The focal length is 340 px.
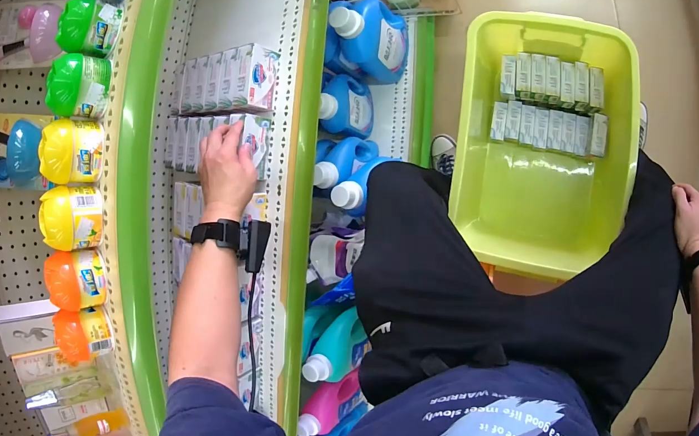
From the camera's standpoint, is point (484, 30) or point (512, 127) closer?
point (484, 30)

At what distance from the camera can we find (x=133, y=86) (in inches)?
10.01

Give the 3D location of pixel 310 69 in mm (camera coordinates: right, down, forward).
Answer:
(-59, -231, 497)

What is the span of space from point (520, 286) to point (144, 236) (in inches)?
24.22

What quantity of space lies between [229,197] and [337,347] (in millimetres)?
425

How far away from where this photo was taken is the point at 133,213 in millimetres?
273

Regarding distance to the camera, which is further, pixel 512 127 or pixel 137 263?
pixel 512 127

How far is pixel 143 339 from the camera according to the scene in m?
0.303

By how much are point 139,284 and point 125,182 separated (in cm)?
10.0

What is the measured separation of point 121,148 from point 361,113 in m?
0.609

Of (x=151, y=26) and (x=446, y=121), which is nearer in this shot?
(x=151, y=26)

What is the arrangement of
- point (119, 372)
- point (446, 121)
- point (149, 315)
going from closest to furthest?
point (149, 315), point (119, 372), point (446, 121)

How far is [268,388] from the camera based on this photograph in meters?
0.586

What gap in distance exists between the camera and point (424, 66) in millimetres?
808

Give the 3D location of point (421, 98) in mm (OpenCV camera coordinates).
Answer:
(183, -296, 812)

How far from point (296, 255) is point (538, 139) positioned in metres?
0.632

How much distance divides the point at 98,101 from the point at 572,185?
0.977 m

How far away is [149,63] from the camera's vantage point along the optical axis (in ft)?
0.849

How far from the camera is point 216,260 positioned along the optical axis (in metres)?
0.381

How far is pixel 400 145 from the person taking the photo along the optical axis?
0.827 metres

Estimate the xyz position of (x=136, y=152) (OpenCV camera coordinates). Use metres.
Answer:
(-0.197, -0.058, 0.269)

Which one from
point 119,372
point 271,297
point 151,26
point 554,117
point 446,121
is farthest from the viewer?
point 446,121

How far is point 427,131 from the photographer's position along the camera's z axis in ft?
2.752
